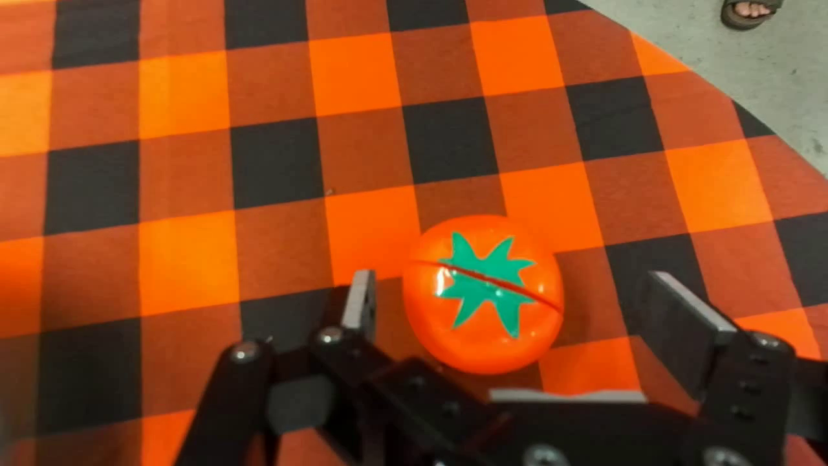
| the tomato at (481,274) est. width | 57 millimeters |
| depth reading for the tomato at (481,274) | 166 millimeters |
